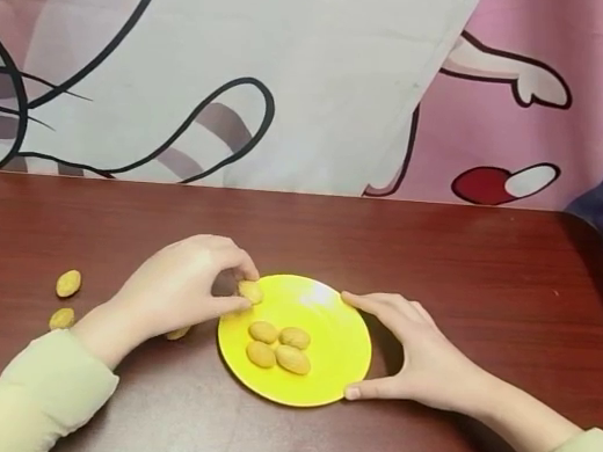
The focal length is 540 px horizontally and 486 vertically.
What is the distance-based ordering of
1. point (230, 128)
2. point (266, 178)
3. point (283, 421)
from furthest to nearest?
point (266, 178) → point (230, 128) → point (283, 421)

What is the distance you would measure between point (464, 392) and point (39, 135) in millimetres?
496

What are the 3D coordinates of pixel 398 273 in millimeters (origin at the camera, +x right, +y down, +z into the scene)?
(105, 60, 639)

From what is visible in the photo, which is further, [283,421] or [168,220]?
[168,220]

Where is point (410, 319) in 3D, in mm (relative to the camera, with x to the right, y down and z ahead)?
(100, 99, 542)

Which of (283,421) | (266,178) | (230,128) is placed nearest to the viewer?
(283,421)

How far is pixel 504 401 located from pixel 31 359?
0.369 m

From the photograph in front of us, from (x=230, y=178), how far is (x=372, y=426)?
1.103ft

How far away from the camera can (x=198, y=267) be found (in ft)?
1.442

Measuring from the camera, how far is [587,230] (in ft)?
2.479

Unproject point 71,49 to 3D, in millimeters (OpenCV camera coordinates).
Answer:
(-208, -180, 469)

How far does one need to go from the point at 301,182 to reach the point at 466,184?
0.654 feet

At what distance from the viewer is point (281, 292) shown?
556mm

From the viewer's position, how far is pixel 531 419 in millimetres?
452

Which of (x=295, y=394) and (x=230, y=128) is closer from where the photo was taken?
(x=295, y=394)

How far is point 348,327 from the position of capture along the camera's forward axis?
0.549 meters

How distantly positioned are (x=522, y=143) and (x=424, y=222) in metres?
0.141

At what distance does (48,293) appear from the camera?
0.504m

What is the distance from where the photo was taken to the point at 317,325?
21.34 inches

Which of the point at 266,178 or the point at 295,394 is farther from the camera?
the point at 266,178

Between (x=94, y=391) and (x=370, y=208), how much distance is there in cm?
44.5

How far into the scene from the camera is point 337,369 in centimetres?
52.4

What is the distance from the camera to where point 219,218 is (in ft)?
2.108
